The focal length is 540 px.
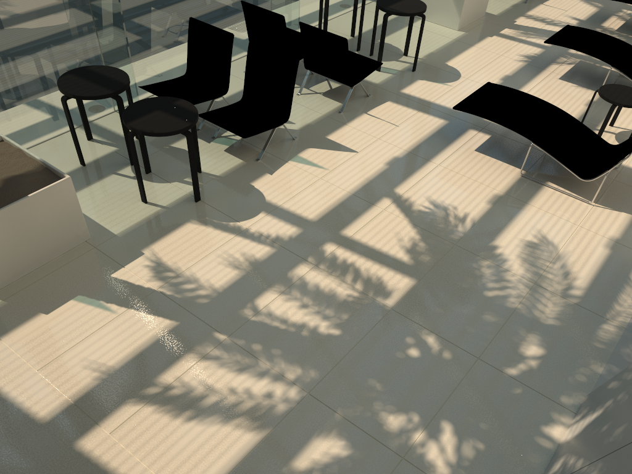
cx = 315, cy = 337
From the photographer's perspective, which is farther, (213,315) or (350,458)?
(213,315)

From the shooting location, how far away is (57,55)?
5.58m

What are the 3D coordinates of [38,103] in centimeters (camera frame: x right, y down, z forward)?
(-293, -246, 567)

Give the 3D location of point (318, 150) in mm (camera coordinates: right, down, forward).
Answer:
(32, -2134, 6144)

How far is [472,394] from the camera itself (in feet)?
13.2

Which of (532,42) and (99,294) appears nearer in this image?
(99,294)

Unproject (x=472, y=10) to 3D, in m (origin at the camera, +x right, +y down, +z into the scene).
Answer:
(2.56, -5.36, 8.82)

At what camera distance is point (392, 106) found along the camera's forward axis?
6.94 m

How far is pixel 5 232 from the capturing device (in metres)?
4.23

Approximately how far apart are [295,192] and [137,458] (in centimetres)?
322

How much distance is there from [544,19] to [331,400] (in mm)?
8969

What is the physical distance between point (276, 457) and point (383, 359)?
118cm

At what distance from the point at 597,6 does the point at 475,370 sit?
9481 mm

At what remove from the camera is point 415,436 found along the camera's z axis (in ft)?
12.4

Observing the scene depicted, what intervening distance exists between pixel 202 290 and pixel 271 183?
1707 millimetres

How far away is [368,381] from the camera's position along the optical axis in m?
4.05

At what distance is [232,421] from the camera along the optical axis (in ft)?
12.3

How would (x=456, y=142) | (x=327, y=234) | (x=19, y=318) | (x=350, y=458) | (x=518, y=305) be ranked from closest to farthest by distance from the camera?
(x=350, y=458) → (x=19, y=318) → (x=518, y=305) → (x=327, y=234) → (x=456, y=142)

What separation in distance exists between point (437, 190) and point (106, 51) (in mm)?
3910

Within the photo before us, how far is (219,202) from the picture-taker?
17.7 ft

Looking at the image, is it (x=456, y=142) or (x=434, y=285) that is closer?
(x=434, y=285)

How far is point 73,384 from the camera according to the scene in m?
3.88

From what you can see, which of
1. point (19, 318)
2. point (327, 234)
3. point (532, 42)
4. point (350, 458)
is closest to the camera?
point (350, 458)
